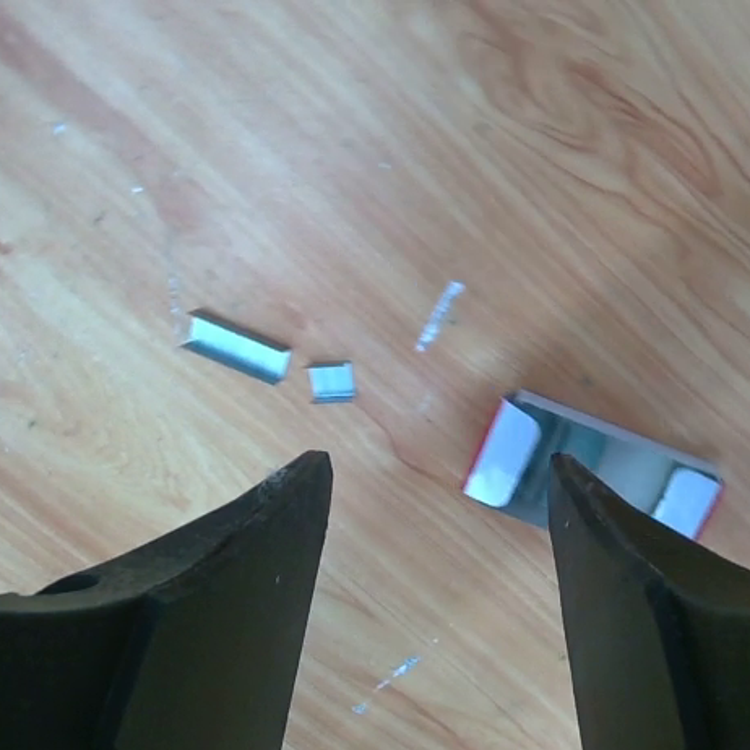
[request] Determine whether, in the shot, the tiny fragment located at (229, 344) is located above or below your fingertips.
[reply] The tiny fragment located at (229, 344) appears above the fingertips in the shot.
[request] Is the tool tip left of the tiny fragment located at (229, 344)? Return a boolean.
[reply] false
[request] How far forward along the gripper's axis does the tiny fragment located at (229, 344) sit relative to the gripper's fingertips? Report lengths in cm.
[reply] The approach-axis offset between the TCP and the tiny fragment located at (229, 344) is 7 centimetres.
